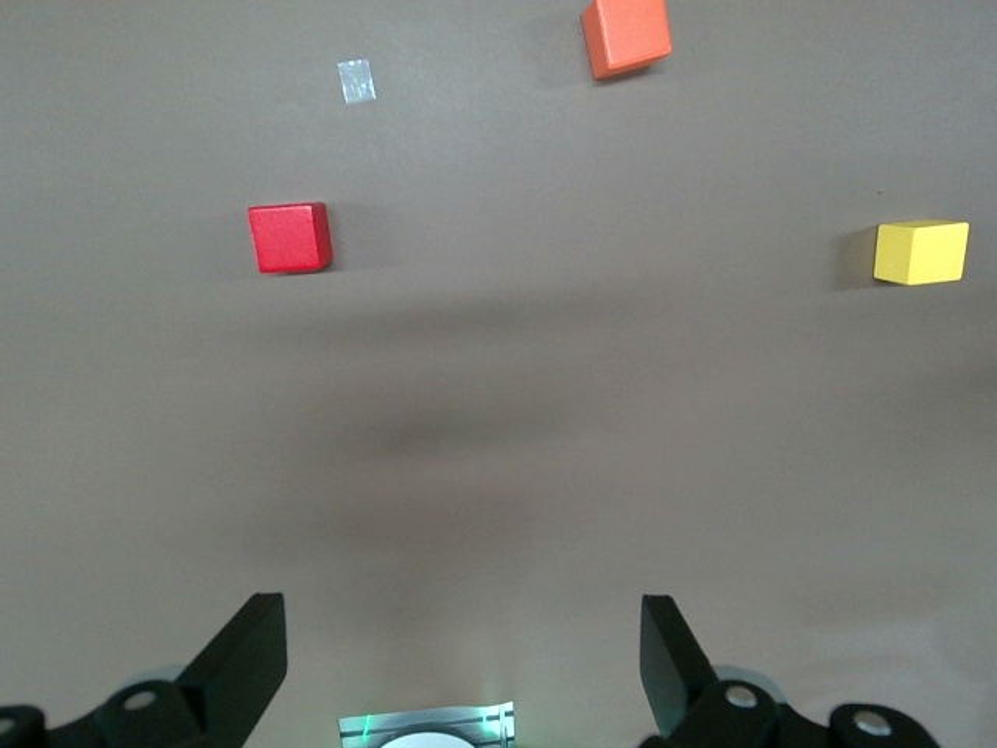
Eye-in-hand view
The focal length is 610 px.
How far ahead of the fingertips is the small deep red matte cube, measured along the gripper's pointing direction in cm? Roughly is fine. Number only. 31
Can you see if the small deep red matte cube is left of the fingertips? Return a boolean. true
